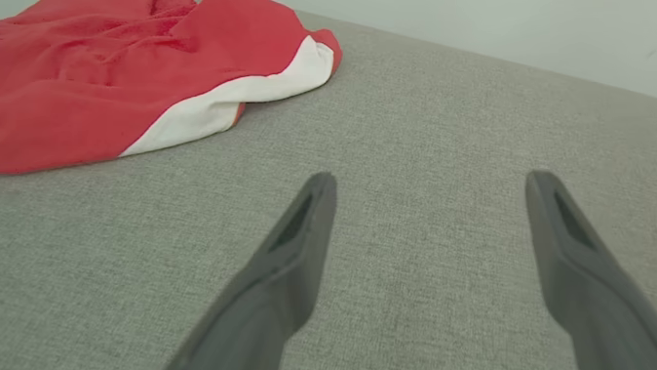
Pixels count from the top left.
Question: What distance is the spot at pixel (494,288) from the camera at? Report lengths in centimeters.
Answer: Approx. 23.6 cm

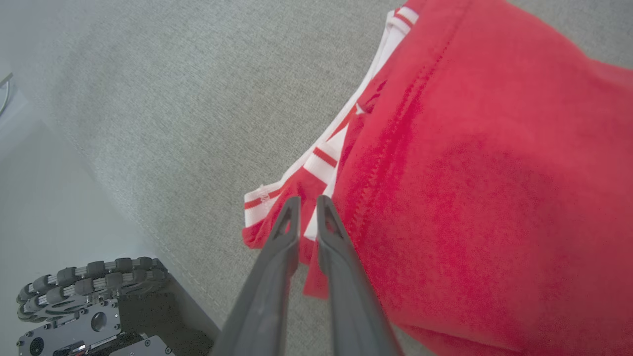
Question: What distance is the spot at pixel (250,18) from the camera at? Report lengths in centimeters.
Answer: Approx. 17.8 cm

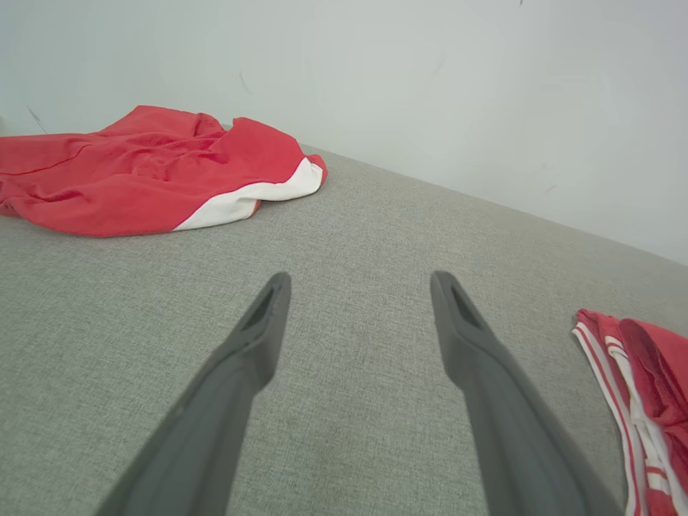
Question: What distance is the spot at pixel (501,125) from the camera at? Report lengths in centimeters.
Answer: Approx. 58.9 cm

